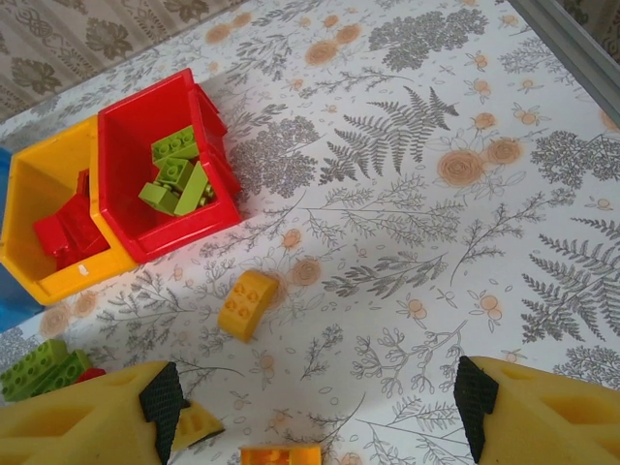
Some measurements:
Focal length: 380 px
- camera depth of the spot at (x=531, y=171): 13 in
- camera distance difference the spot at (x=391, y=207) vs the spot at (x=535, y=307): 3 in
- nearest pick (the spot at (x=582, y=217), the spot at (x=389, y=113)): the spot at (x=582, y=217)
- which nearer the spot at (x=111, y=87) vs the spot at (x=532, y=73): the spot at (x=532, y=73)
